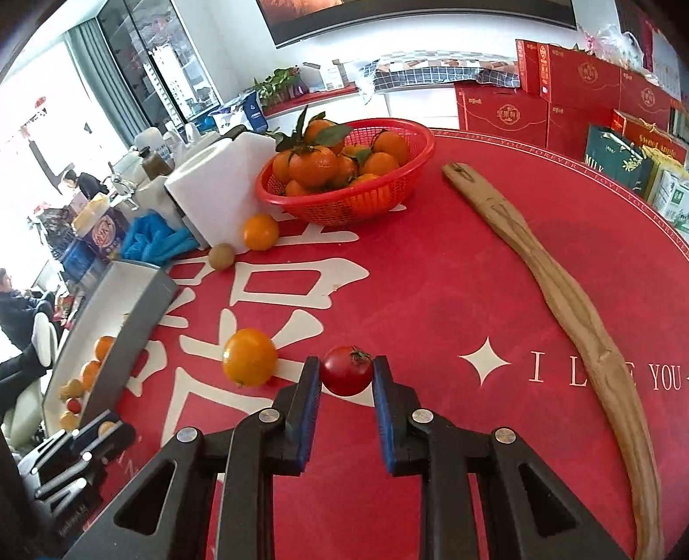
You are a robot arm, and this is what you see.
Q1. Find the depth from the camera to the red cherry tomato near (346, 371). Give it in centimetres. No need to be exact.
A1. The red cherry tomato near (346, 371) sits 11 cm from the camera.

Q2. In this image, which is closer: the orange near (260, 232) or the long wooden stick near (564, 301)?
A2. For the orange near (260, 232) versus the long wooden stick near (564, 301), closer to the camera is the long wooden stick.

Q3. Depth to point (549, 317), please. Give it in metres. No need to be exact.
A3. Relative to the camera, point (549, 317) sits at a depth of 0.13 m.

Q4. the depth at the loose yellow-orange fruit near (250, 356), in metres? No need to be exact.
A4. The estimated depth of the loose yellow-orange fruit near (250, 356) from the camera is 0.14 m.

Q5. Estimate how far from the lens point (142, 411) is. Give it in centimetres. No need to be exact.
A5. The distance from the camera to point (142, 411) is 17 cm.

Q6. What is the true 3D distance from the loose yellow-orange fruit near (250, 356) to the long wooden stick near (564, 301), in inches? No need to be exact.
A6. In the real scene, the loose yellow-orange fruit near (250, 356) and the long wooden stick near (564, 301) are separated by 7 in, point to point.

